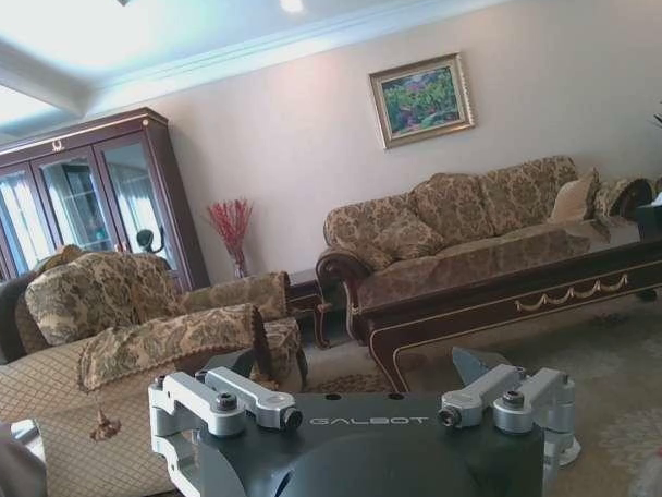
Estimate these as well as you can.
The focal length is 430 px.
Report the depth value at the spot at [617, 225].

From where the picture was taken, the spot at [617, 225] is about 214.2 centimetres away.

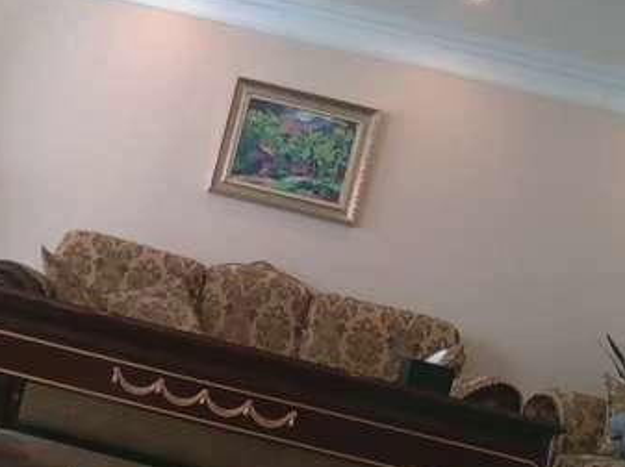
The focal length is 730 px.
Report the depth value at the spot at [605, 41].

From where the picture was taken, the spot at [605, 41] is about 396.9 centimetres away.

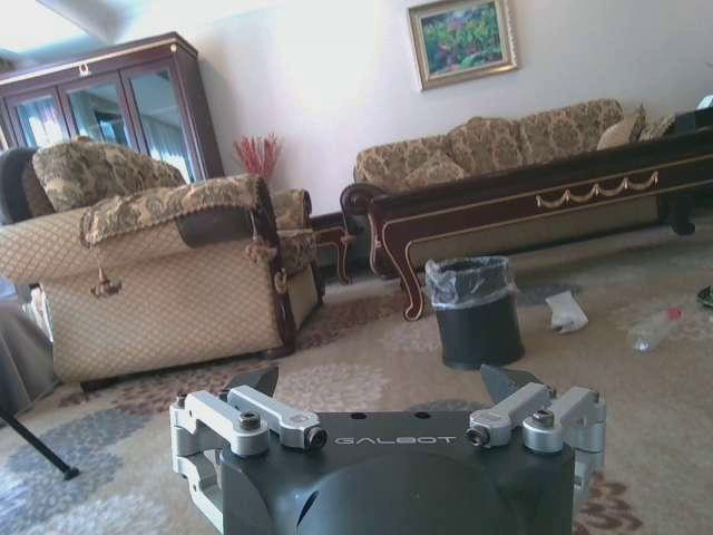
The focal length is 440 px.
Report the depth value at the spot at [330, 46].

From where the picture was taken, the spot at [330, 46] is about 354.5 centimetres away.

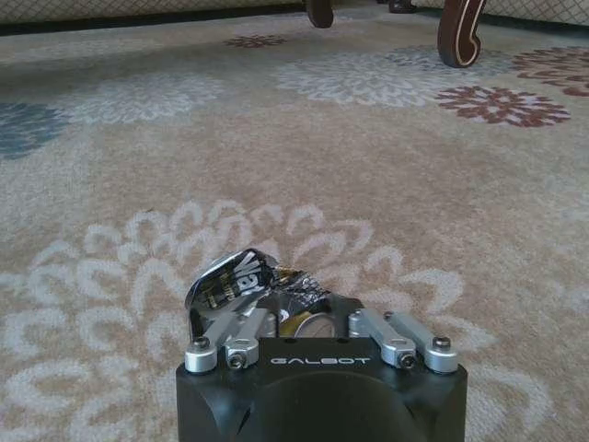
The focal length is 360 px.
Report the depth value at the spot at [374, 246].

From where the picture was taken, the spot at [374, 246] is about 33.3 centimetres away.

